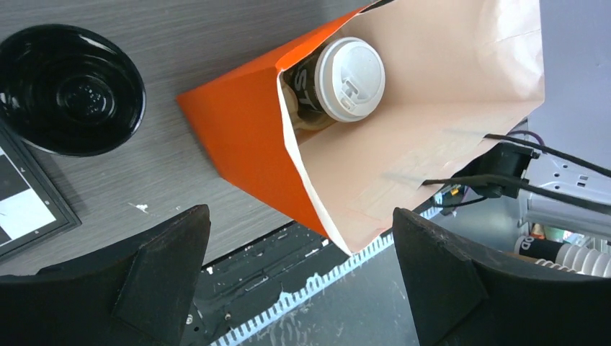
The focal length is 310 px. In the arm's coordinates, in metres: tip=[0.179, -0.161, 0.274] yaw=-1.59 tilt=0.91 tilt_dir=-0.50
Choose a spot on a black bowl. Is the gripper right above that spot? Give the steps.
Black bowl: at (73, 97)
Spot straight below the gripper: (191, 172)
Gap right in the picture ≈ -0.110 m
Gap up in the picture ≈ 0.076 m
Picture right, in the arm's axes = (cos(yaw), sin(yaw)) = (cos(-1.59), sin(-1.59)) = (-0.019, -1.000)
Picture up, in the arm's axes = (-sin(yaw), cos(yaw)) = (1.000, -0.019)
Move = gap right · picture right + gap up · picture up = -0.110 · (-0.019, -1.000) + 0.076 · (1.000, -0.019) = (0.078, 0.109) m
New position = tip + move = (0.179, -0.161) + (0.078, 0.109) = (0.257, -0.052) m
Length of the move = √(0.078² + 0.109²) = 0.134 m
Lined up (within 0.02 m)? 0.134 ≥ 0.02, so no
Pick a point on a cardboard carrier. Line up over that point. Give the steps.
Cardboard carrier: at (459, 50)
Spot straight below the gripper: (191, 172)
Gap right in the picture ≈ 0.210 m
Gap up in the picture ≈ 0.123 m
Picture right, in the arm's axes = (cos(yaw), sin(yaw)) = (cos(-1.59), sin(-1.59)) = (-0.019, -1.000)
Picture up, in the arm's axes = (-sin(yaw), cos(yaw)) = (1.000, -0.019)
Move = gap right · picture right + gap up · picture up = 0.210 · (-0.019, -1.000) + 0.123 · (1.000, -0.019) = (0.119, -0.212) m
New position = tip + move = (0.179, -0.161) + (0.119, -0.212) = (0.298, -0.373) m
Length of the move = √(0.119² + (-0.212)²) = 0.243 m
Lined up to begin with (within 0.02 m)? 0.243 ≥ 0.02, so no
